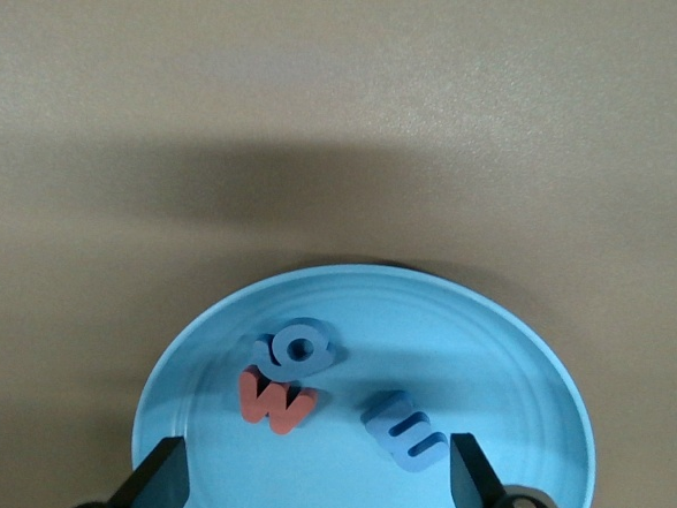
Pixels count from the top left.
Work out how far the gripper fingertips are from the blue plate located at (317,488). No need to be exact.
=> 65 millimeters
